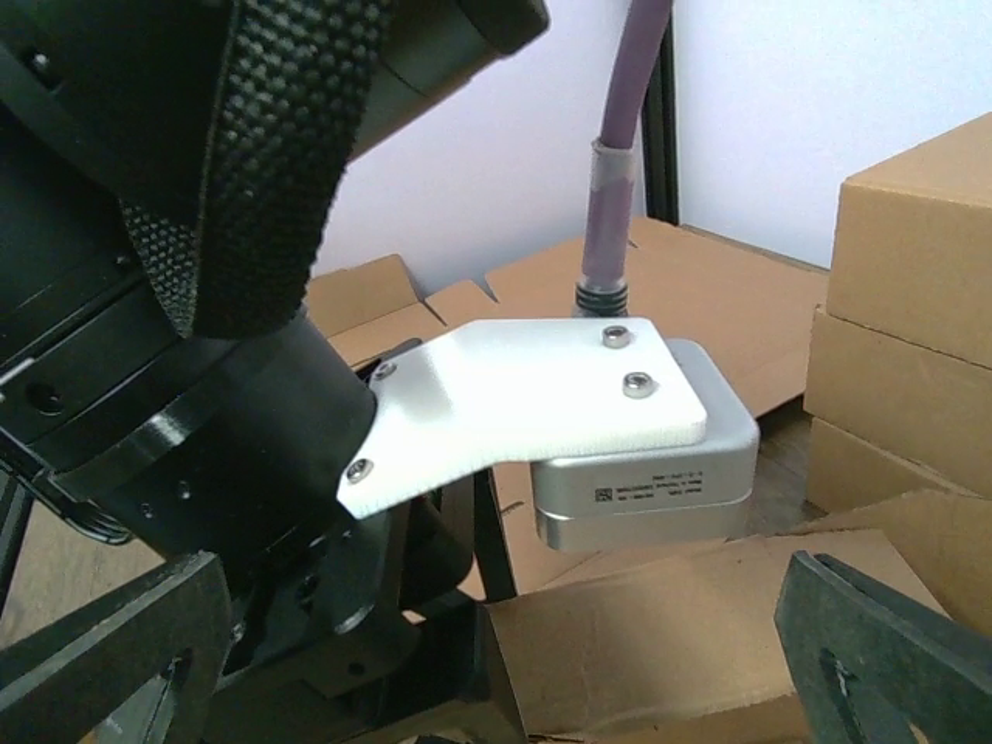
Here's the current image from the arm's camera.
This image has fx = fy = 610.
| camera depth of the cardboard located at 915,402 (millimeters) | 259 |
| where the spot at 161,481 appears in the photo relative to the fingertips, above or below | above |
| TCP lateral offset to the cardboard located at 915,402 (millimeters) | right: 179 |
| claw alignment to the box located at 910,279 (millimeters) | right: 162 / up: 4 |
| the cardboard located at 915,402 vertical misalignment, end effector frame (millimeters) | down: 50 |
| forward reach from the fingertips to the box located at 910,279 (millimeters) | 161 |
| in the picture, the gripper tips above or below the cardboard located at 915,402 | below |
